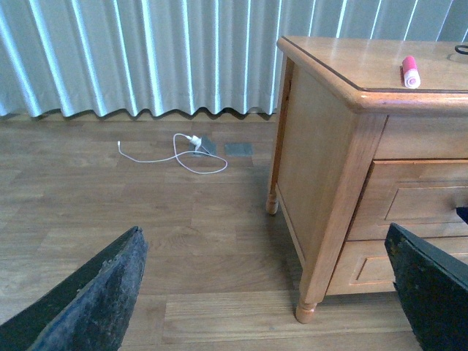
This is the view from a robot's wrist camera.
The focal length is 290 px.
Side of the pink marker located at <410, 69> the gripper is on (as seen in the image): left
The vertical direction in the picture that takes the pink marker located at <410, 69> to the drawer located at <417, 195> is down.
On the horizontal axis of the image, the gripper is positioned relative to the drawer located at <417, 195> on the left.
